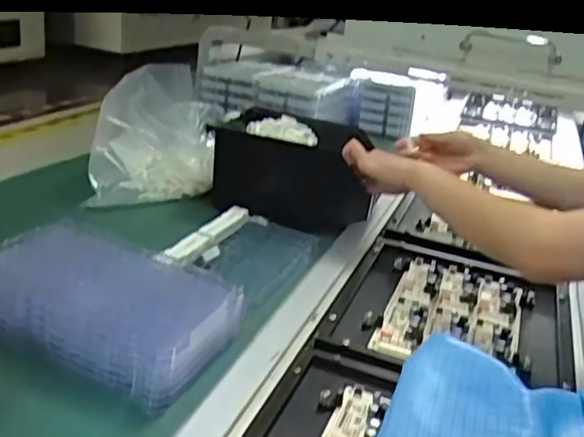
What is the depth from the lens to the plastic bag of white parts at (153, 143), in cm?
86.5
